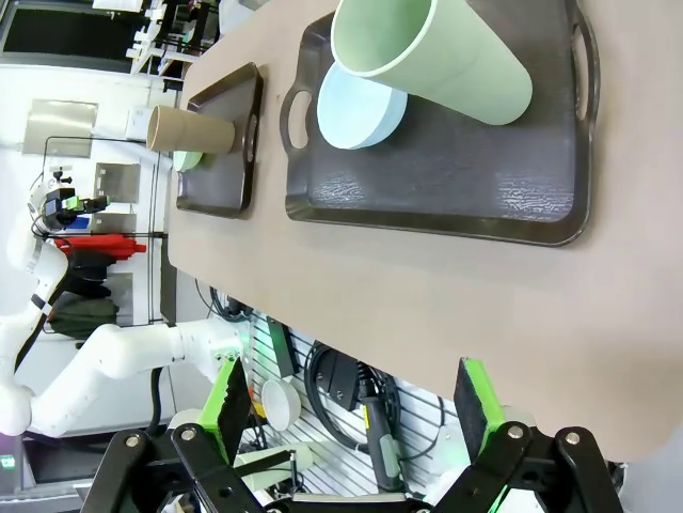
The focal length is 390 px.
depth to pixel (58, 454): 3.22 m.
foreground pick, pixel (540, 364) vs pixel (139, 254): Pixel (540, 364).
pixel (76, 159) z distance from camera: 3.13 m.
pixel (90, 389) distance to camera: 0.74 m.
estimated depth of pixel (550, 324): 0.28 m.
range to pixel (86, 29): 2.89 m.
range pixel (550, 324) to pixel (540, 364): 0.04 m.
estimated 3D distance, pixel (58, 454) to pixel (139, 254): 2.64 m.
